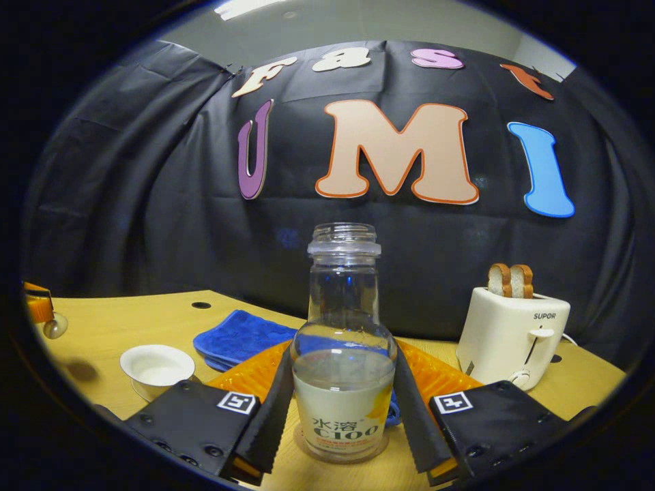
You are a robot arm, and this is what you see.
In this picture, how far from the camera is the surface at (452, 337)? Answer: The surface at (452, 337) sits about 409 mm away.
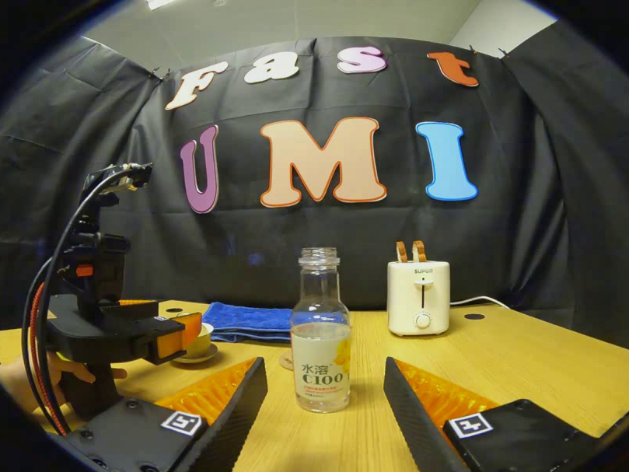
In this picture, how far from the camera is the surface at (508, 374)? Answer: The surface at (508, 374) sits about 208 mm away.
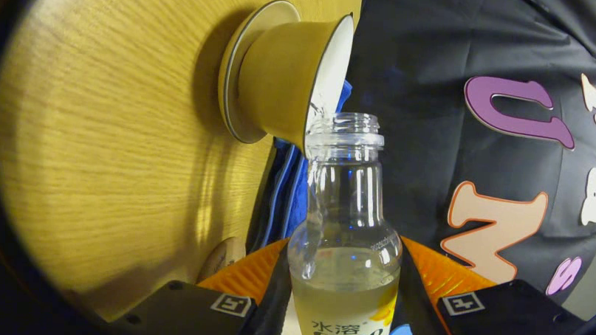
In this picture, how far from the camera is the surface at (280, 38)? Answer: The surface at (280, 38) sits about 90 mm away.
